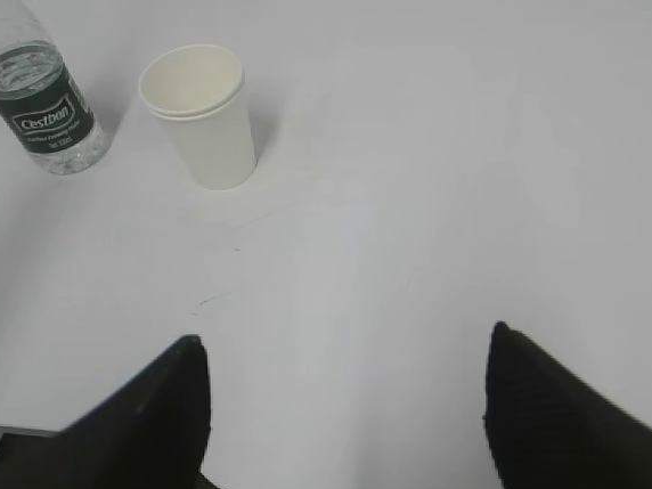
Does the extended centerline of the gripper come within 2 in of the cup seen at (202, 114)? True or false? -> false
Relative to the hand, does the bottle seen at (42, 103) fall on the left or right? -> left
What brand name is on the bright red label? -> The label is dark green, not red, and it reads Cestbon.
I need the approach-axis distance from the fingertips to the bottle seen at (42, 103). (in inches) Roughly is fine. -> 13 in
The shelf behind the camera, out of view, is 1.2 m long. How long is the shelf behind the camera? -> 1.2 m
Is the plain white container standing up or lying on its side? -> It is standing upright.
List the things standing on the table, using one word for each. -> Bottle, cup
